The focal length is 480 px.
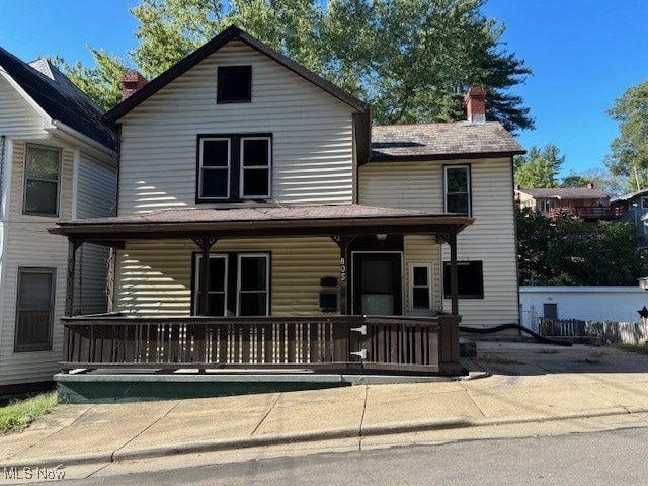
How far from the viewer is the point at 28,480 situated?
554 centimetres

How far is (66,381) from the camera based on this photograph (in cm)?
872

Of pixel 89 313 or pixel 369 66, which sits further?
pixel 369 66

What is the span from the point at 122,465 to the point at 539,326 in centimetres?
1784

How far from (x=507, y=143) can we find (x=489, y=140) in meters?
0.59

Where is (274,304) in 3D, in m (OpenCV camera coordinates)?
(-1.16, 1.45, 11.36)

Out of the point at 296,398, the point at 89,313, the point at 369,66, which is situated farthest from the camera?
the point at 369,66

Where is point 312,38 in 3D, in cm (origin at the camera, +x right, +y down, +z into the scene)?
(-61, -1076, 2538)

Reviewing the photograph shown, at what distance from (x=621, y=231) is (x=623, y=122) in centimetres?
2773

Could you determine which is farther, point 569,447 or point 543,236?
point 543,236

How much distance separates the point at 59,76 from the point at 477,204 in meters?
14.3

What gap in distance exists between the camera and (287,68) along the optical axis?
38.8 ft

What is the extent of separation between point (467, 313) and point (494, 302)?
88 cm

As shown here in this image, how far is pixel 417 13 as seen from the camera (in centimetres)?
2634

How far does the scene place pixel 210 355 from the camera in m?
8.80

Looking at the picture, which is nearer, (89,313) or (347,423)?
(347,423)

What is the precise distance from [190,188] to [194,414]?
235 inches

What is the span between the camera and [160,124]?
12023 mm

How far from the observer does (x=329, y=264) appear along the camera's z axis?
448 inches

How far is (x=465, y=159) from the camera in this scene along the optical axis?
1451cm

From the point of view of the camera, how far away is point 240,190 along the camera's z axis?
460 inches

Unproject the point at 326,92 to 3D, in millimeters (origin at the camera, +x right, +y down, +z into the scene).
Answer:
(61, -3645, 11664)

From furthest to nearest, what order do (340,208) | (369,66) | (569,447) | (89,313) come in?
(369,66) > (89,313) > (340,208) > (569,447)
